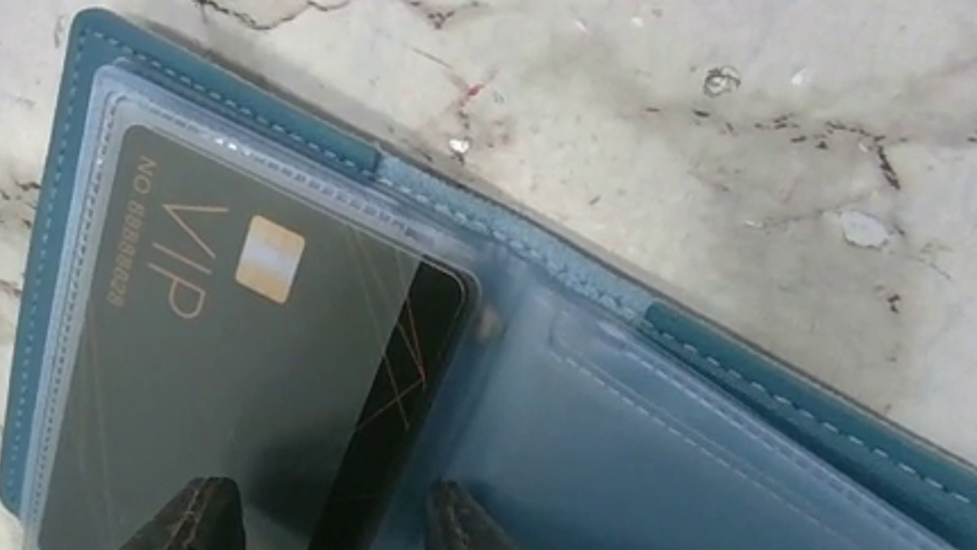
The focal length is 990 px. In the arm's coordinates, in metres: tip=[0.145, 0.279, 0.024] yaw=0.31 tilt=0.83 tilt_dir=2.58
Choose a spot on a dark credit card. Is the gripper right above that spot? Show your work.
Dark credit card: at (271, 326)
Where the gripper would land: (343, 497)
Error right in the picture ≈ -0.012 m
Error up in the picture ≈ 0.026 m
Picture right, in the arm's axes = (cos(yaw), sin(yaw)) = (cos(0.31), sin(0.31)) = (0.952, 0.305)
Picture up, in the arm's axes = (-sin(yaw), cos(yaw)) = (-0.305, 0.952)
Move = error right * picture right + error up * picture up = -0.012 * (0.952, 0.305) + 0.026 * (-0.305, 0.952) = (-0.019, 0.021) m
New position = tip + move = (0.145, 0.279) + (-0.019, 0.021) = (0.126, 0.300) m
Length of the move = sqrt((-0.019)^2 + 0.021^2) = 0.028 m
Lined up (within 0.02 m)? 0.028 >= 0.02, so no
